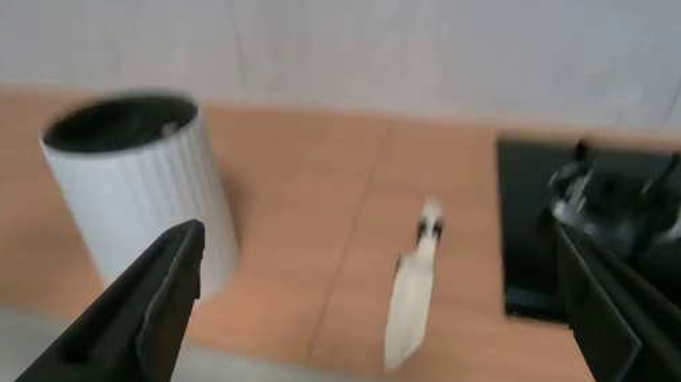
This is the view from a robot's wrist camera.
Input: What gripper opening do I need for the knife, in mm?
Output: 41 mm
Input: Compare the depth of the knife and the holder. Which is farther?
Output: The knife
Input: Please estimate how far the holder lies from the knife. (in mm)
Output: 294 mm
